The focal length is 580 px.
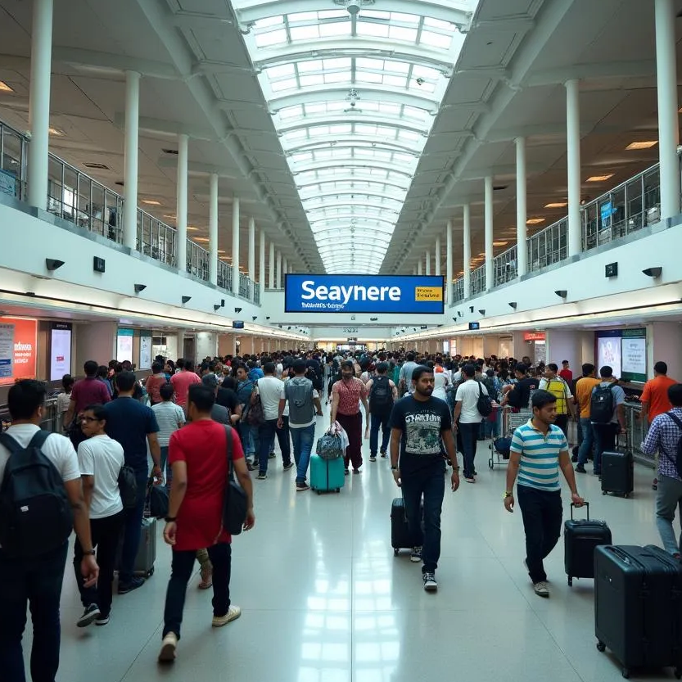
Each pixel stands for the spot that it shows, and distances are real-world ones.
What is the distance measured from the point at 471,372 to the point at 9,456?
7179mm

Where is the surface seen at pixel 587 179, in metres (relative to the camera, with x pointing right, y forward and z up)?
(9.97, 22.98, 6.52)

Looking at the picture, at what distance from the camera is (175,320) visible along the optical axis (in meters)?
16.2

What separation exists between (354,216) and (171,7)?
21516mm

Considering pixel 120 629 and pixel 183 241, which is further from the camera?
pixel 183 241

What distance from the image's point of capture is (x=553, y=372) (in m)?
9.98

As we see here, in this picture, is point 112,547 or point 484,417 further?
point 484,417

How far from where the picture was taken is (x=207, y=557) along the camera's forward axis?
479cm

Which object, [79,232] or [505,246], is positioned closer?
[79,232]

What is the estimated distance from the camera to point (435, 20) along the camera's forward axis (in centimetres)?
1302

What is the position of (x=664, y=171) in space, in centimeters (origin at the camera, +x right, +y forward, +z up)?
(525, 919, 275)

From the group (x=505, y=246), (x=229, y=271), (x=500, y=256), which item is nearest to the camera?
(x=500, y=256)

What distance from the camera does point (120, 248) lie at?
12068 millimetres

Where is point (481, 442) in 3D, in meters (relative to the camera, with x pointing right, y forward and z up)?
(3.18, 12.91, -2.29)

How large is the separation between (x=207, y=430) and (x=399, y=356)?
15908 mm

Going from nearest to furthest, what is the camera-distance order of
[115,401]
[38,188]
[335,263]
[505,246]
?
[115,401] < [38,188] < [505,246] < [335,263]

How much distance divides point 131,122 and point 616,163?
54.4 ft

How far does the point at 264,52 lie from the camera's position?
536 inches

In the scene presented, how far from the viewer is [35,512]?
277 cm

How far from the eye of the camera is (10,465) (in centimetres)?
282

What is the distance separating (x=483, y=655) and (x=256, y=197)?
23956mm

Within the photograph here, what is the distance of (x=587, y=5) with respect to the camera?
34.0ft

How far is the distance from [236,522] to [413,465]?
1686mm
